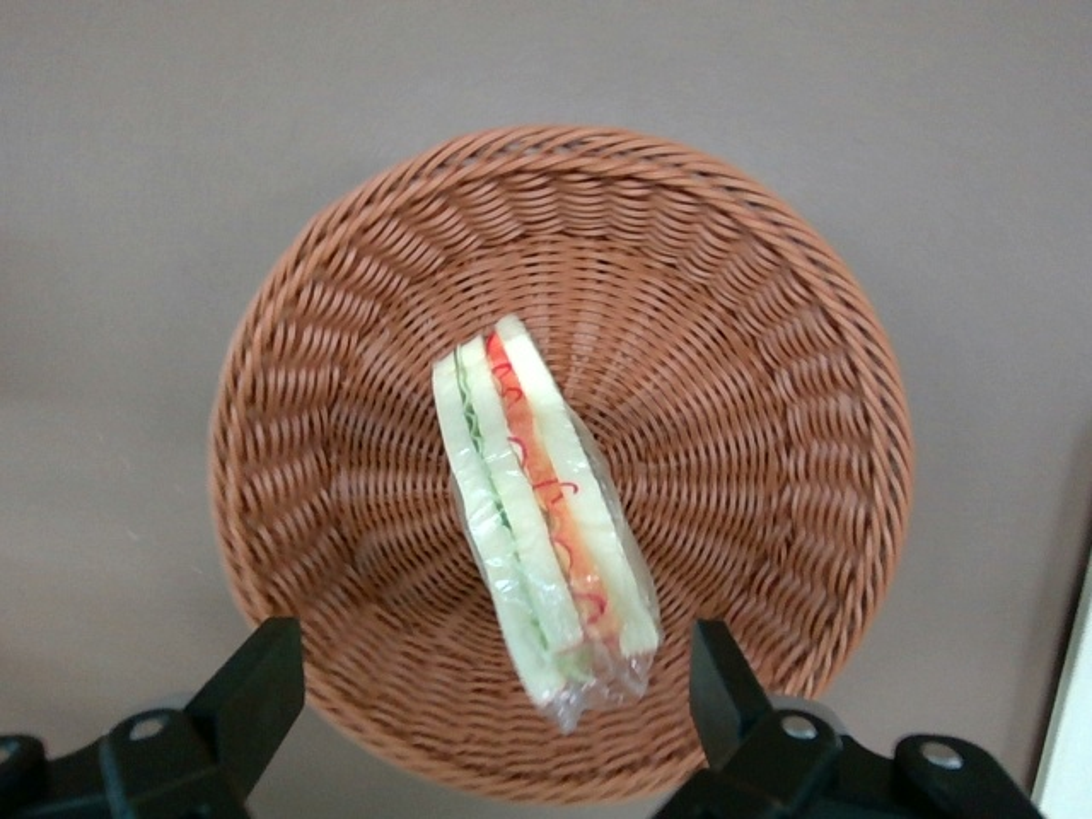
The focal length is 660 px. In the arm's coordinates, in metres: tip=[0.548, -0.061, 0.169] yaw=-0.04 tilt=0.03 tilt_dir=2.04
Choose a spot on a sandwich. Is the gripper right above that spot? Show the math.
Sandwich: at (538, 512)
Spot straight below the gripper: (518, 535)
Offset right in the picture ≈ 0.007 m
Offset up in the picture ≈ 0.006 m
Picture right, in the arm's axes = (cos(yaw), sin(yaw)) = (cos(-0.04), sin(-0.04)) = (0.999, -0.040)
Picture up, in the arm's axes = (-sin(yaw), cos(yaw)) = (0.040, 0.999)
Move = offset right · picture right + offset up · picture up = 0.007 · (0.999, -0.040) + 0.006 · (0.040, 0.999) = (0.007, 0.006) m
New position = tip + move = (0.548, -0.061) + (0.007, 0.006) = (0.555, -0.055) m
Length of the move = √(0.007² + 0.006²) = 0.009 m
Lined up (within 0.02 m)? 0.009 < 0.02, so yes
